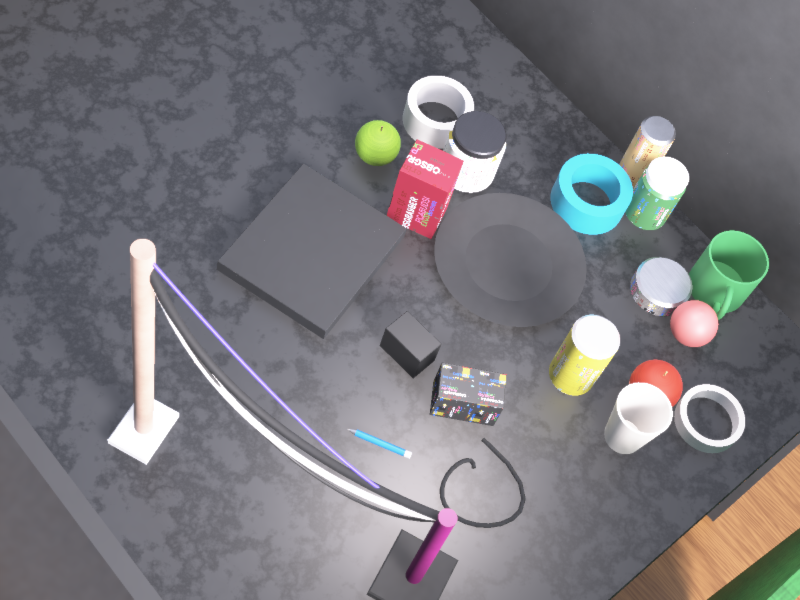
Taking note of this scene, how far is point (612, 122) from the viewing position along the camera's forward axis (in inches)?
91.50

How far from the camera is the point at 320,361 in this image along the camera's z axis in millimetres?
1755

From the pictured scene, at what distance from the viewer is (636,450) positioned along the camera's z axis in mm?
1764

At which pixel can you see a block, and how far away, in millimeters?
(410, 344), 1730 millimeters

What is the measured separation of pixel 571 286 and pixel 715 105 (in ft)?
1.51

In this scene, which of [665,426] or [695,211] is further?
[695,211]

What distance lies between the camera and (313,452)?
1.46 metres

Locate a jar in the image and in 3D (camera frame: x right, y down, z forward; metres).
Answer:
[657, 193], at (0.373, -0.154, 1.876)

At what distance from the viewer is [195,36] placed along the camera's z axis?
1.99m

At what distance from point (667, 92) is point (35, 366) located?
1.13 metres

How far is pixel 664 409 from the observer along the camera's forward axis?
5.635ft

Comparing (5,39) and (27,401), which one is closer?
(27,401)

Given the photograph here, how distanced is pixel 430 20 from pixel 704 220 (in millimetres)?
604

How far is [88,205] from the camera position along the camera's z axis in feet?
5.95

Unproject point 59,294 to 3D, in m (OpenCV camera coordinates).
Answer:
(-0.457, -0.007, 1.738)

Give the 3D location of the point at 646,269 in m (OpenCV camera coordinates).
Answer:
(0.357, -0.044, 1.877)

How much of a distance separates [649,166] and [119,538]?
90.5 cm

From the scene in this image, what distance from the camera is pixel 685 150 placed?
7.258ft

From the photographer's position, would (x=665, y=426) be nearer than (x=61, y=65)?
Yes
